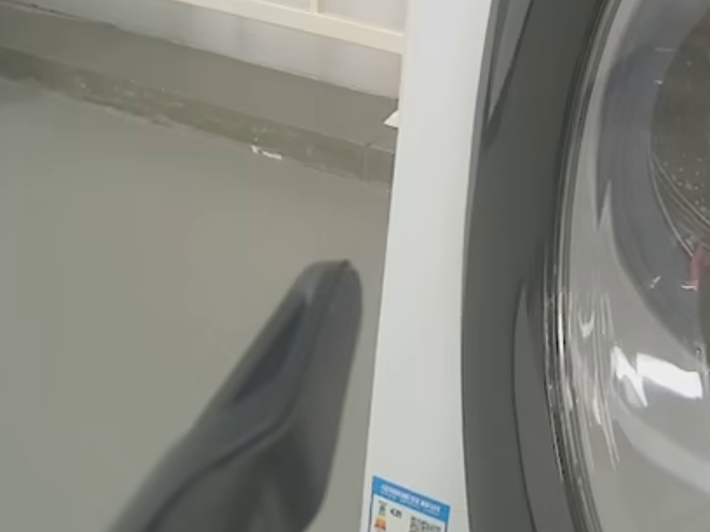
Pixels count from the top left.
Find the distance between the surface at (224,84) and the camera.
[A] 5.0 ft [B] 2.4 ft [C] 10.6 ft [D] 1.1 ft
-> [A]
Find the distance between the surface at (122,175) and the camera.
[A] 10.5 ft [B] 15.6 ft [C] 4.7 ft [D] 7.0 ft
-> [C]
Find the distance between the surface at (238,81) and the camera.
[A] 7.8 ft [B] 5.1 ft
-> [B]
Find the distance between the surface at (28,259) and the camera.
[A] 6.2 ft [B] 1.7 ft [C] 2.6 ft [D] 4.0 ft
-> [D]
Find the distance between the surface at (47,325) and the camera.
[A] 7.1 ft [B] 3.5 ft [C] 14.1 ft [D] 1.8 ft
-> [B]
